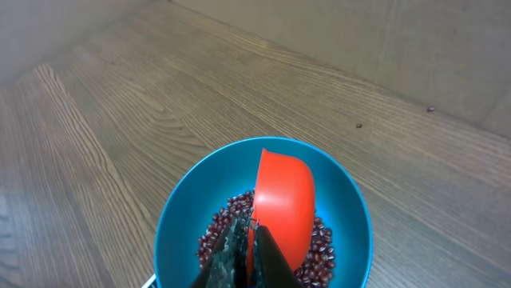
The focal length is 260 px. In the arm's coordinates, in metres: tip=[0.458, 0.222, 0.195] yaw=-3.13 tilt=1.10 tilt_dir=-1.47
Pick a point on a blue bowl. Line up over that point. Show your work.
Blue bowl: pixel (222, 175)
Where the gripper would land: below the picture
Gap right in the picture ≈ -0.054 m
Gap up in the picture ≈ 0.106 m
Picture right, in the arm's axes = (cos(yaw), sin(yaw)) = (cos(-3.13), sin(-3.13)) = (-1.000, -0.012)
Picture up, in the arm's axes = (-sin(yaw), cos(yaw)) = (0.012, -1.000)
Move = gap right * picture right + gap up * picture up = -0.054 * (-1.000, -0.012) + 0.106 * (0.012, -1.000) = (0.055, -0.105) m
Goal = tip + move = (0.458, 0.222) + (0.055, -0.105) = (0.513, 0.117) m
Distance to move = sqrt(0.055^2 + (-0.105)^2) = 0.119 m
Lined up before the move (within 0.02 m)? 0.119 >= 0.02, so no
